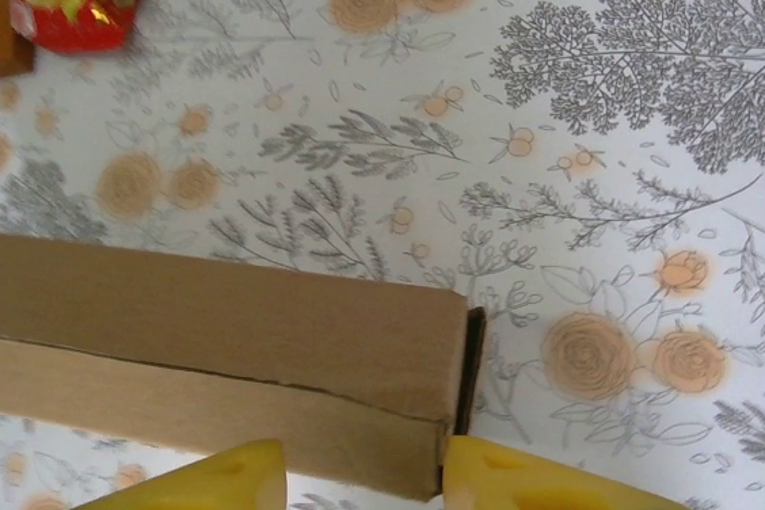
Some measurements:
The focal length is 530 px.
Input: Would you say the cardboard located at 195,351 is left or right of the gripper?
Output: left
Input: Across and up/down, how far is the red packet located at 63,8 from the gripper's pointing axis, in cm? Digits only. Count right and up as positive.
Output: (-17.2, 7.7)
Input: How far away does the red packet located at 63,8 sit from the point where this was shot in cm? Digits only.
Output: 30.7
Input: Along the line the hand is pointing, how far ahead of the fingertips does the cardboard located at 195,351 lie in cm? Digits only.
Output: 2.7
